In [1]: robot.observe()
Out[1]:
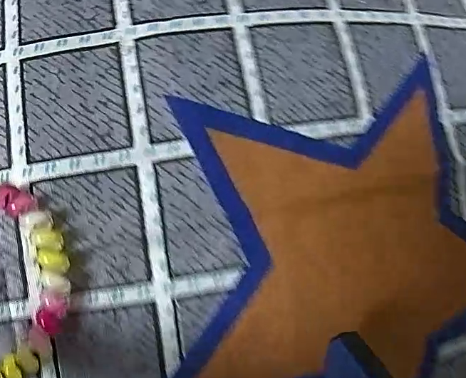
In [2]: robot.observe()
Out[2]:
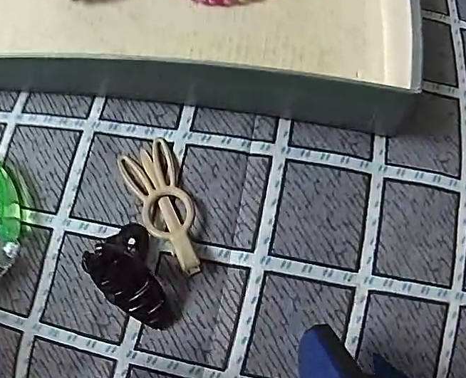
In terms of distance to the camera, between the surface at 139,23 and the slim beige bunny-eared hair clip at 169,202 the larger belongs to the surface at 139,23.
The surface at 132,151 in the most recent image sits 17.3 cm from the camera.
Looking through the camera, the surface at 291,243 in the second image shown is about 15.8 cm away.
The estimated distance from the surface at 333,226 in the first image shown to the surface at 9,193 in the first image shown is 10.5 cm.
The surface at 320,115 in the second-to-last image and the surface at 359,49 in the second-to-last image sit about 3.4 cm from each other.
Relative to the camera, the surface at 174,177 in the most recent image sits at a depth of 16.5 cm.
